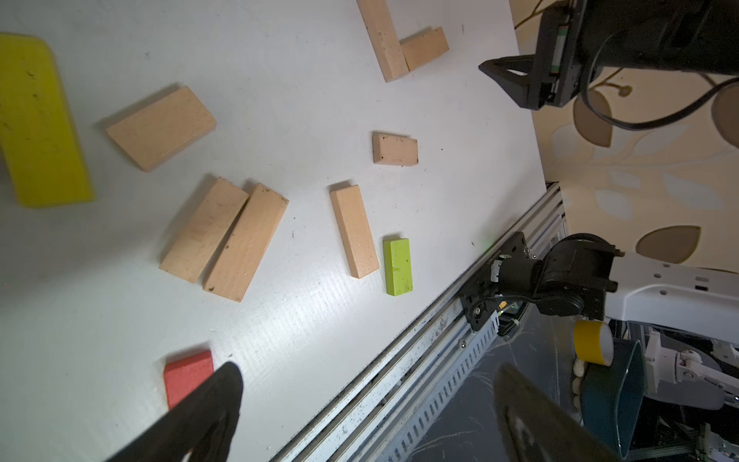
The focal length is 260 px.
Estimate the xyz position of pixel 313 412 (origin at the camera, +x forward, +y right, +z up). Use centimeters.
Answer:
(25.0, -5.3, -16.7)

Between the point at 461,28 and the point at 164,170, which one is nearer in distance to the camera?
the point at 164,170

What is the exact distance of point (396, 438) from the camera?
301 millimetres

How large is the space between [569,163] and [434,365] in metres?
0.51

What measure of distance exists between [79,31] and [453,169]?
37.6 cm

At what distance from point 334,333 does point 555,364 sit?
0.54 m

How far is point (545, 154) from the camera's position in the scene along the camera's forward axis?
579mm

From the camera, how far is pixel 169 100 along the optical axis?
0.591ft

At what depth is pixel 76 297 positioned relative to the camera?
0.16 m

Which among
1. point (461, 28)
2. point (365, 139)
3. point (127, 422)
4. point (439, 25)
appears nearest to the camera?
point (127, 422)

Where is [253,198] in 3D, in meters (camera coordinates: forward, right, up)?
(0.209, -0.093, 0.024)

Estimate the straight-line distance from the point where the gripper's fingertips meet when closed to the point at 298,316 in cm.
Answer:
16.3

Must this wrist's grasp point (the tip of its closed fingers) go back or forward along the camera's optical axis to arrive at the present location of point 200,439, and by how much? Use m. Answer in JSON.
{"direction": "back", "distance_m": 0.022}

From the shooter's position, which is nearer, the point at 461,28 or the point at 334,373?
the point at 334,373

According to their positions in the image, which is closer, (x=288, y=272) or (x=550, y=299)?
(x=288, y=272)

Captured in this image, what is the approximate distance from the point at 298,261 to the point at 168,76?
16.7 cm

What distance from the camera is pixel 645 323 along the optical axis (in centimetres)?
27.9

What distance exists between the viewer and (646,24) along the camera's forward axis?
0.562 feet

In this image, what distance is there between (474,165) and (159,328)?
416 mm

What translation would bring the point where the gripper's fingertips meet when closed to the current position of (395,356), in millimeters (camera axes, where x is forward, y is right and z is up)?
(213, 33, -91)

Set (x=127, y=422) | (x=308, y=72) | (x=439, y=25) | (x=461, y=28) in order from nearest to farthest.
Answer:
(x=127, y=422) → (x=308, y=72) → (x=439, y=25) → (x=461, y=28)

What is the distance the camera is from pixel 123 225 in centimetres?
17.6

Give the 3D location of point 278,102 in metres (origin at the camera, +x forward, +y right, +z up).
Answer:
(0.235, -0.081, 0.109)

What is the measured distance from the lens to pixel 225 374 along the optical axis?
0.09 m

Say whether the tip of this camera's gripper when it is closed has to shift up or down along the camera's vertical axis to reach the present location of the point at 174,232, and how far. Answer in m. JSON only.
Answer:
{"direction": "up", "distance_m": 0.049}

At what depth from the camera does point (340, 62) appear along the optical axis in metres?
0.27

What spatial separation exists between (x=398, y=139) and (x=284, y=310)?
211 millimetres
